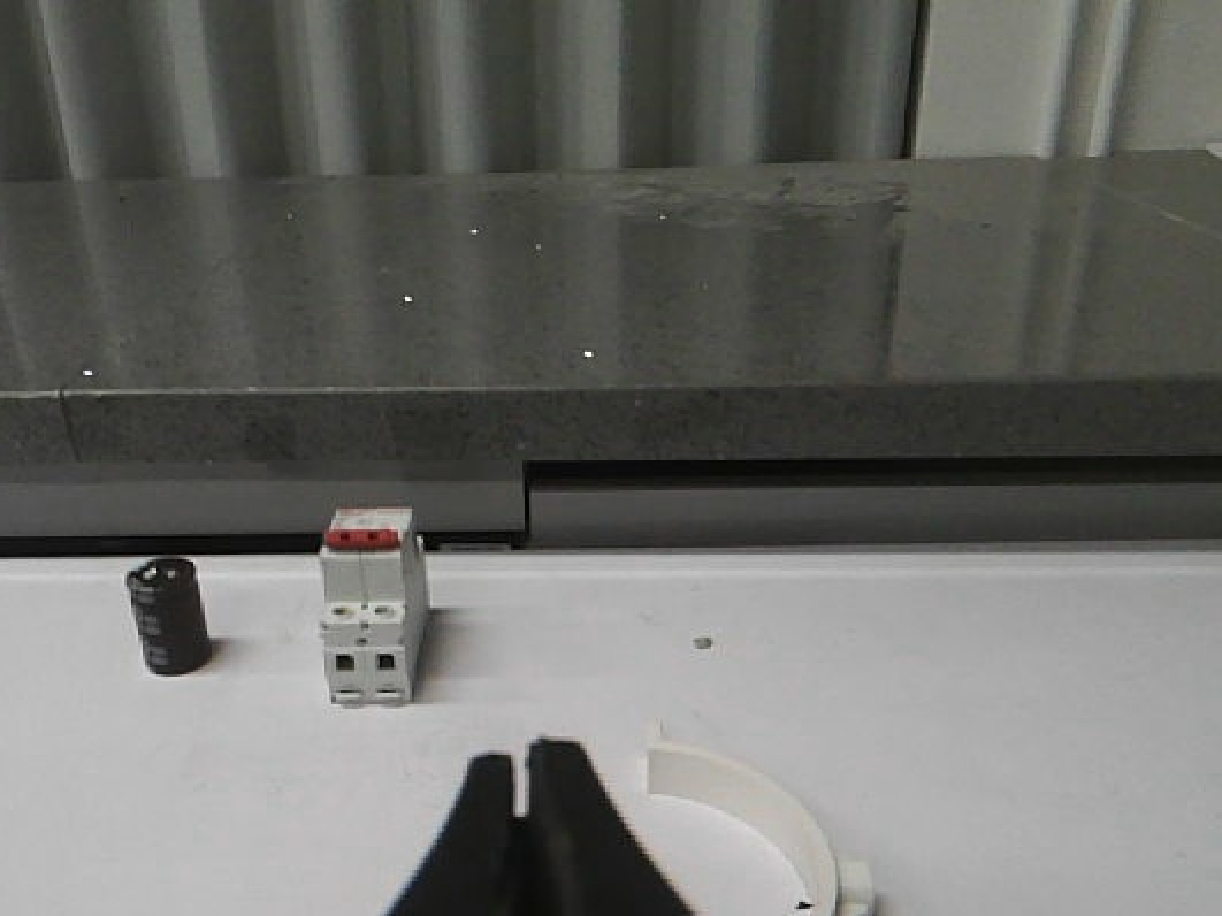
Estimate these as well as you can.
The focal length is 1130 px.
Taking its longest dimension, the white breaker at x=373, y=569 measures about 84 mm.
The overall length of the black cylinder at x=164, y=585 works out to 52 mm.
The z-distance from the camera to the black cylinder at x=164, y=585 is 498 mm.
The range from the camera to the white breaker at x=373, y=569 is 477 mm.
